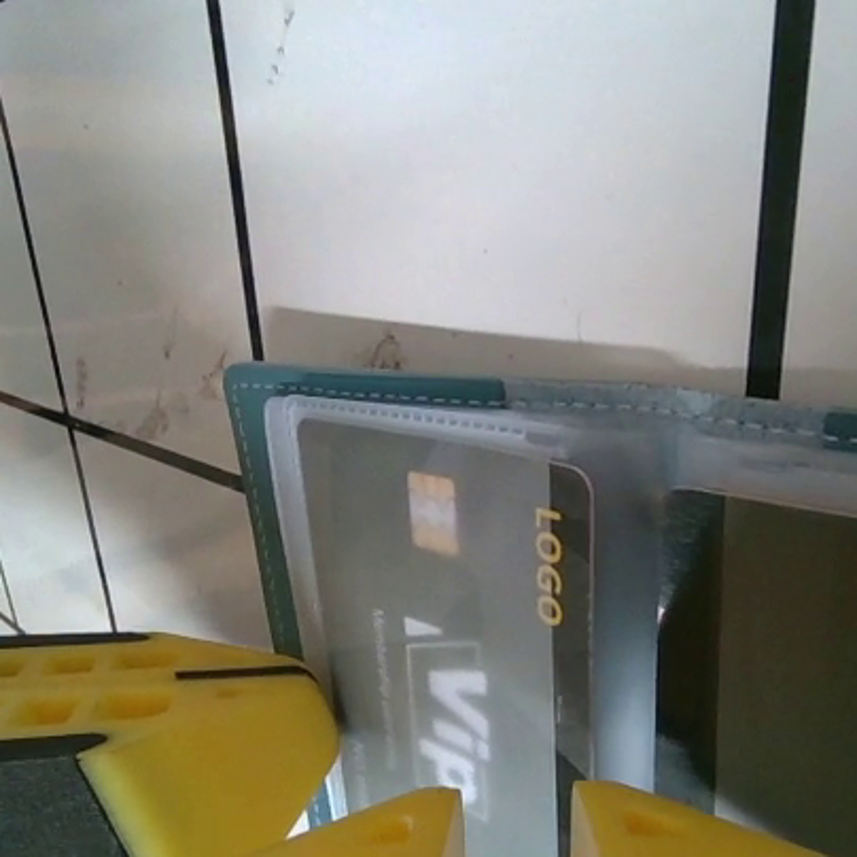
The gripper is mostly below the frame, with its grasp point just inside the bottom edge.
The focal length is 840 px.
[request] What distance is the grey credit card from the robot's fingertips?
Options: 2.4 cm | 3.8 cm
[reply] 3.8 cm
